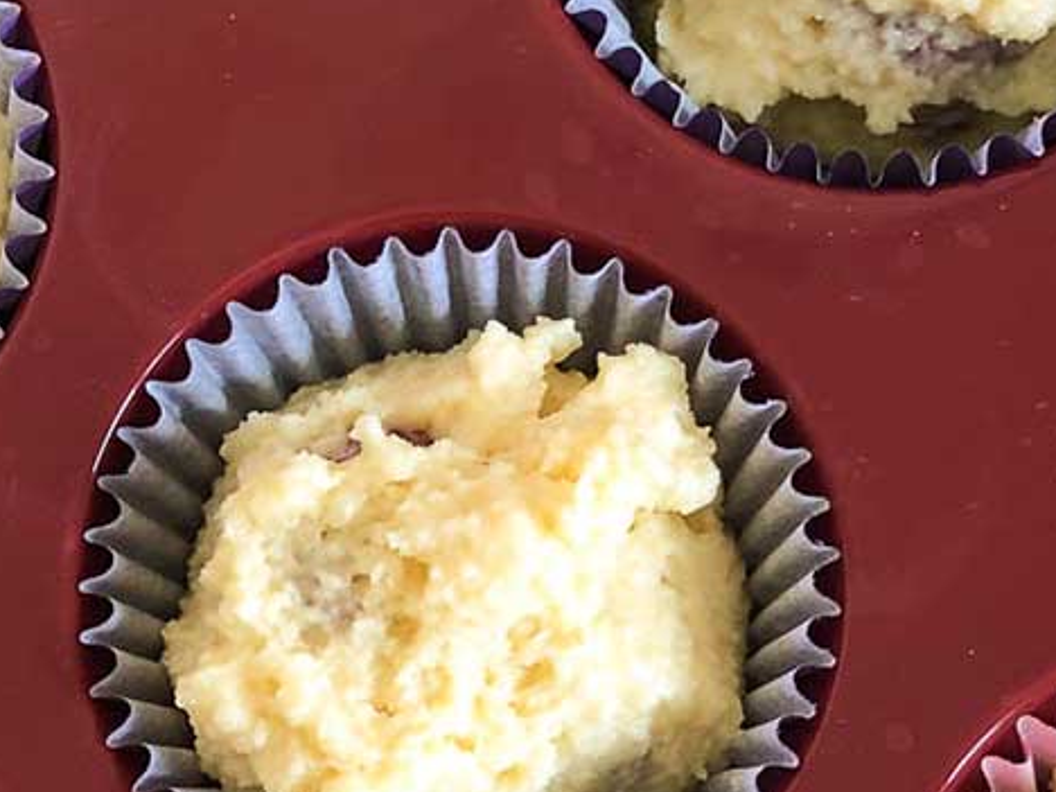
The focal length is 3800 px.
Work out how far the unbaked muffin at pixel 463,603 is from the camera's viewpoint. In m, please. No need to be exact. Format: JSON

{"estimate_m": 0.34}

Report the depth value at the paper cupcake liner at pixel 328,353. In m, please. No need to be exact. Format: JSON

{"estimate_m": 0.37}

